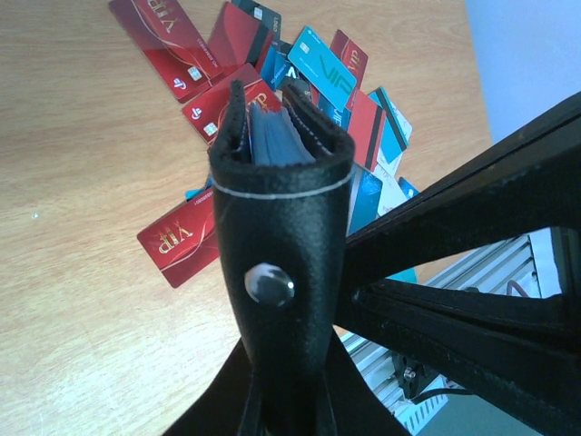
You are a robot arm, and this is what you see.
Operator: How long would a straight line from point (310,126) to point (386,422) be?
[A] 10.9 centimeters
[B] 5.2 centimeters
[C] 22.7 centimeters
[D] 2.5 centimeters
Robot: [B] 5.2 centimeters
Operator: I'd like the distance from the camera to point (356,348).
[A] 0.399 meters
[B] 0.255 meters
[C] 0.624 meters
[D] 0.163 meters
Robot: [A] 0.399 meters
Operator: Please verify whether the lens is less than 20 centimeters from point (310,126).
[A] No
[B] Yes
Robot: [B] Yes
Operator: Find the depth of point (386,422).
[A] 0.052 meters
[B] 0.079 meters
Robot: [A] 0.052 meters
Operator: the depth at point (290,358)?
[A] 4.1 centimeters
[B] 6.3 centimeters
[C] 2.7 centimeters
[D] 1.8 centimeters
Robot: [B] 6.3 centimeters
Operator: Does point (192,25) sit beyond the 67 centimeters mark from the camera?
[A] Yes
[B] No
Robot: [B] No
